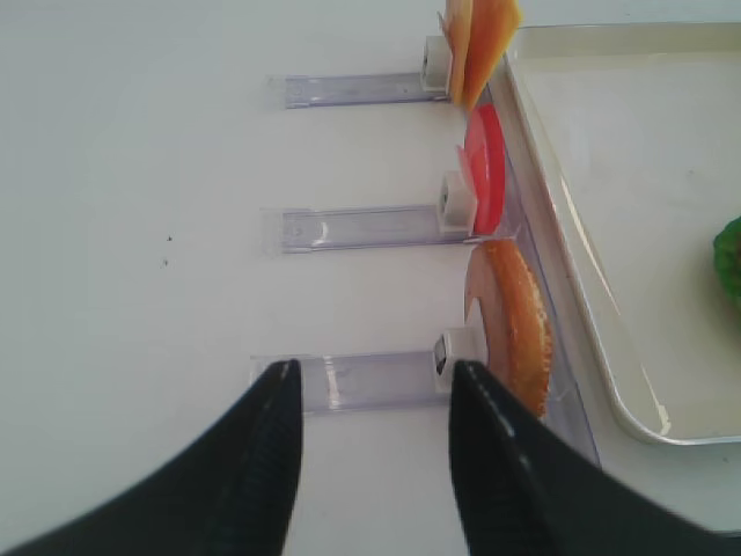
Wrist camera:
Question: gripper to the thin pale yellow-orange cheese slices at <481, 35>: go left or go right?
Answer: It's right for the thin pale yellow-orange cheese slices at <481, 35>.

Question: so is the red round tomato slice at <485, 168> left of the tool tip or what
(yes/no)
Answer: No

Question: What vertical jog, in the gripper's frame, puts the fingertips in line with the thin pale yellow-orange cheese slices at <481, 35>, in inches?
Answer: In the gripper frame, the vertical correction needed to align with the thin pale yellow-orange cheese slices at <481, 35> is 2.6 inches up.

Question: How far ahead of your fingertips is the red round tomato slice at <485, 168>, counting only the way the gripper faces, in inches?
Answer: 9.0 inches along the approach axis.

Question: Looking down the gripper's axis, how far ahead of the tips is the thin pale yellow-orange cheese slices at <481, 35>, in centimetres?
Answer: Still 34.9 centimetres.

